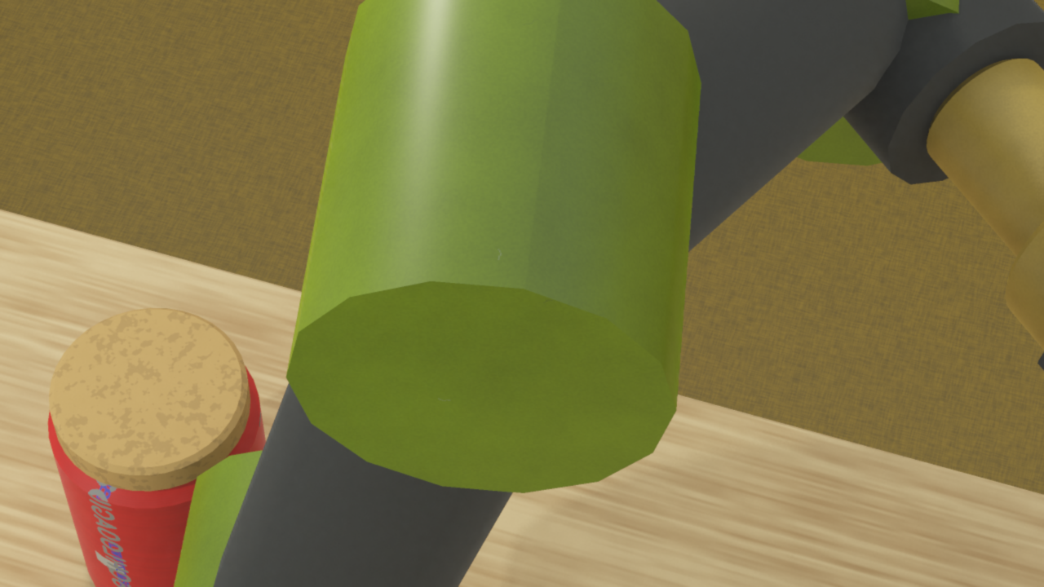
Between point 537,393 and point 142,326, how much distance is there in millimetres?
347

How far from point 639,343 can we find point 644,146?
0.176 feet

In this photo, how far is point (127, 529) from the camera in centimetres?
87.0

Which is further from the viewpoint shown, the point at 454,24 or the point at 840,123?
the point at 840,123

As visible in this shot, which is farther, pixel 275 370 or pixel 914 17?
pixel 275 370

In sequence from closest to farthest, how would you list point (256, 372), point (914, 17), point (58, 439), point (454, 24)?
point (454, 24)
point (914, 17)
point (58, 439)
point (256, 372)

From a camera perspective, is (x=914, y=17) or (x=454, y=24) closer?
(x=454, y=24)

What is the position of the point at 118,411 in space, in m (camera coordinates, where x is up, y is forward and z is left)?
(-0.042, 0.854, 0.144)

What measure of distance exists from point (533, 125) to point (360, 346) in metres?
0.065

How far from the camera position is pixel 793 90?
2.174 ft

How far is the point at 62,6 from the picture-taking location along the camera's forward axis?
2269mm

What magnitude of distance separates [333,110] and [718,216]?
1.584 meters

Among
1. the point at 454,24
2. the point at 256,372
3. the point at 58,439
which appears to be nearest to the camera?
the point at 454,24

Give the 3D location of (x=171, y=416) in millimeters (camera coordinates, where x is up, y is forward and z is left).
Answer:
(-44, 853, 125)

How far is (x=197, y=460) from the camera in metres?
0.845

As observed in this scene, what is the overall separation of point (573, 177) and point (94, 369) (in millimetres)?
363

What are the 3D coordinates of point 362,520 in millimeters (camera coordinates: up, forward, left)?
(-62, 651, 43)

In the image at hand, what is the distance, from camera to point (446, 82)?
1.834 feet

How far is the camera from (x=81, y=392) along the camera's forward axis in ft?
2.817

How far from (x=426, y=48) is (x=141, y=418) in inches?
12.67

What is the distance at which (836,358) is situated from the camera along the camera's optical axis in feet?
6.734

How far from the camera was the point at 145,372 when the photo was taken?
0.864 metres

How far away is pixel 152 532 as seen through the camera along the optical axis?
0.870 metres
